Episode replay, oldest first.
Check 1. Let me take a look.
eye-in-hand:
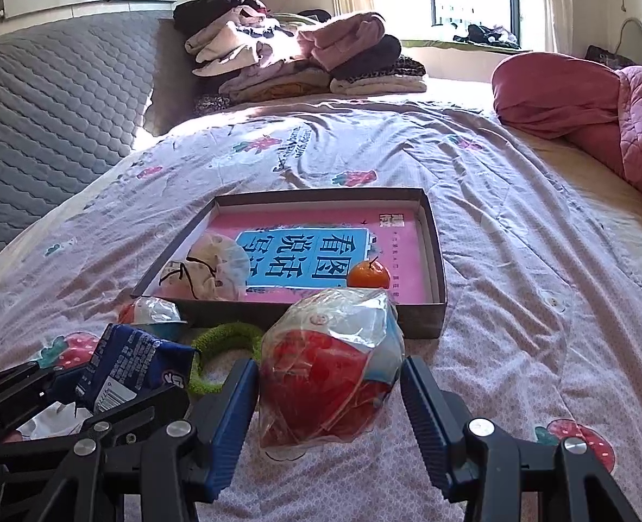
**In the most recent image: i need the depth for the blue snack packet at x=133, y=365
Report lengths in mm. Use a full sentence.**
The blue snack packet at x=133, y=365 appears at a camera distance of 136 mm.

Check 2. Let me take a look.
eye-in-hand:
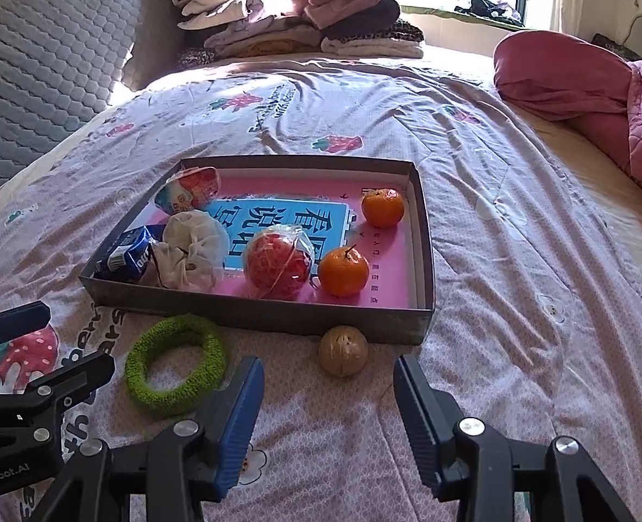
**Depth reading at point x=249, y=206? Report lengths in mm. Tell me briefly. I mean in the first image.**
The z-distance from the camera to point x=249, y=206 is 477 mm.

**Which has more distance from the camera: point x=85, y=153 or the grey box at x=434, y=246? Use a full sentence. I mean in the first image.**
Seen from the camera, of the grey box at x=434, y=246 and point x=85, y=153 the further one is point x=85, y=153.

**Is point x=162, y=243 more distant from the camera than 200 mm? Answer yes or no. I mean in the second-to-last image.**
Yes

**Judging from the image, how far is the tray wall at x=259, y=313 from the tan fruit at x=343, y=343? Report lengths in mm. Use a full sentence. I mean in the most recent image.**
distance from the tray wall at x=259, y=313 to the tan fruit at x=343, y=343 is roughly 63 mm

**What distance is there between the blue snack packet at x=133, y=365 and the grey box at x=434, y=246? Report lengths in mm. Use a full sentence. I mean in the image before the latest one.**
The segment joining the blue snack packet at x=133, y=365 and the grey box at x=434, y=246 has a length of 286 mm.

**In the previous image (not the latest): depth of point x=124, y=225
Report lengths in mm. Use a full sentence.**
Relative to the camera, point x=124, y=225 sits at a depth of 505 mm.

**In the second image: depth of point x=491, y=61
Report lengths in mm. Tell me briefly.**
Point x=491, y=61 is at a depth of 1155 mm.

